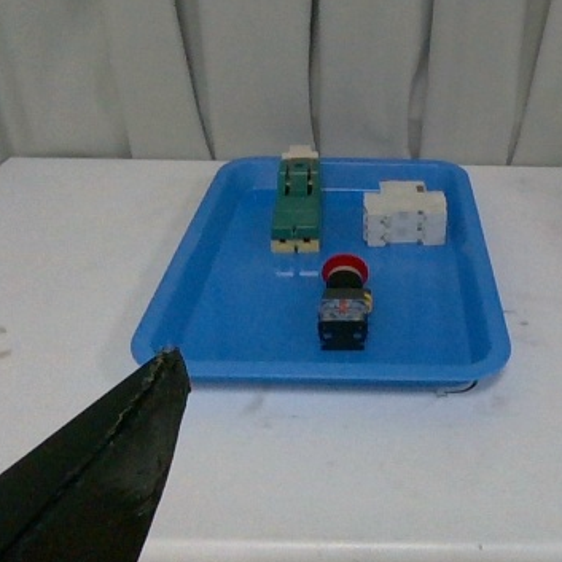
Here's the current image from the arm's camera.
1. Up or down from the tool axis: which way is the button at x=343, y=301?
Down.
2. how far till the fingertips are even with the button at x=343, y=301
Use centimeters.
Approx. 31 centimeters.
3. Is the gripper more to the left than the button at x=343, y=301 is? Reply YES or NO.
NO.
